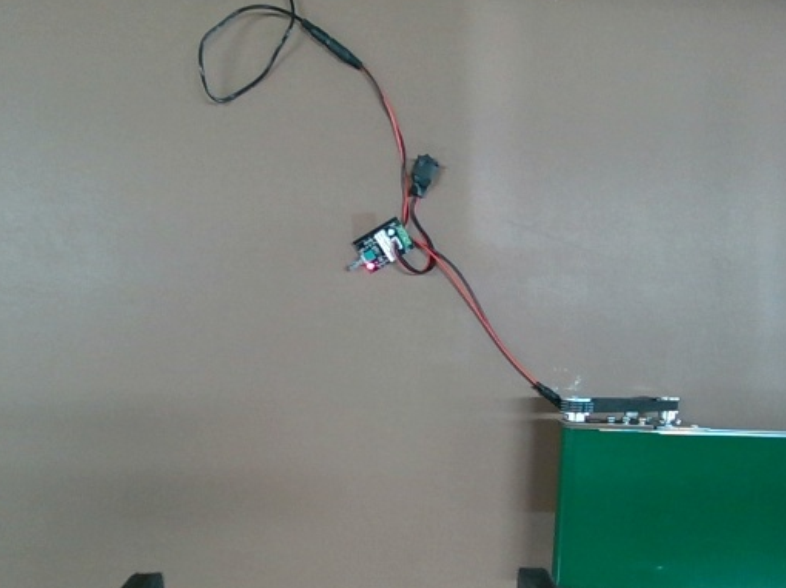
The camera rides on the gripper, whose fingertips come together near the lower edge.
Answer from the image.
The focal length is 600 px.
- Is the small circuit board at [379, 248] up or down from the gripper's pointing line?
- up
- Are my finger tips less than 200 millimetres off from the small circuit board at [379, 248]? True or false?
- false
